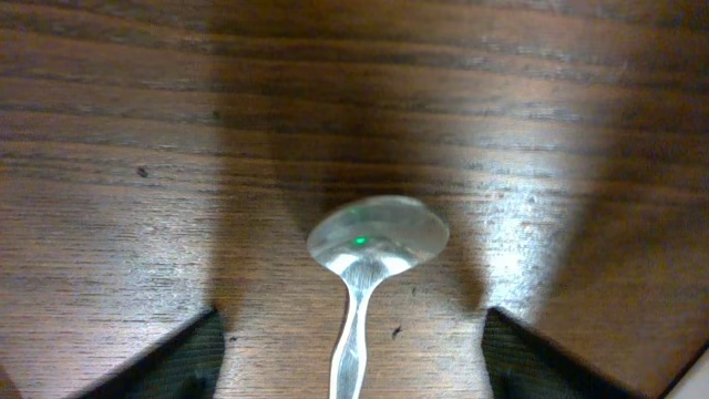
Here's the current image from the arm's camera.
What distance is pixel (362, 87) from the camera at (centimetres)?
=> Pixel (362, 87) lies at roughly 6.5 centimetres from the camera.
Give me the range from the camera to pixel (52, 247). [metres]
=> Relative to the camera, pixel (52, 247) sits at a depth of 0.082 metres.
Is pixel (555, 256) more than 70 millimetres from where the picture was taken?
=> Yes
